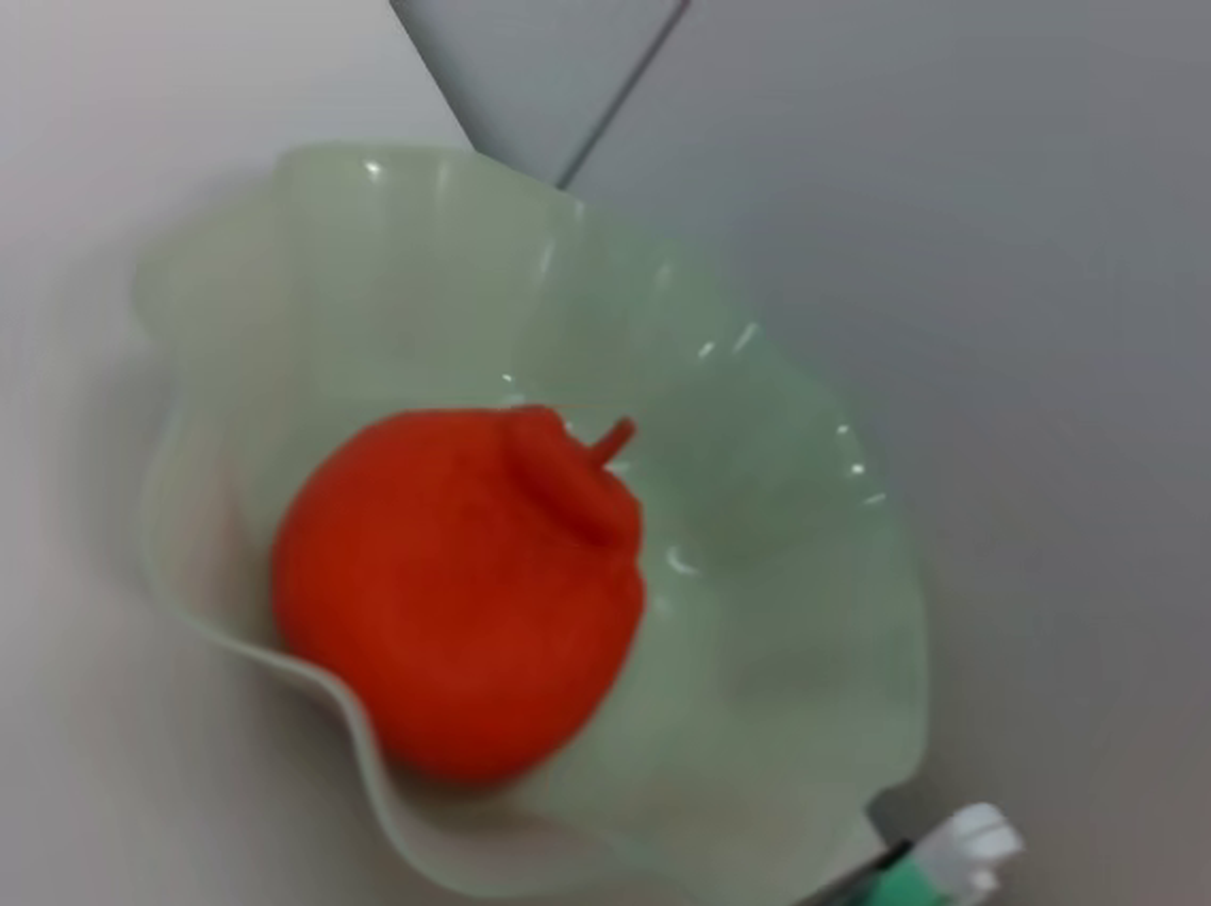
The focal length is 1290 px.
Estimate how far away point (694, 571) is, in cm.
38.6
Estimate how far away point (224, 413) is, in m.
0.297
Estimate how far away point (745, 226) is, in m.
0.403
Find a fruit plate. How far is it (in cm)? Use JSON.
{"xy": [379, 281], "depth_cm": 35.0}
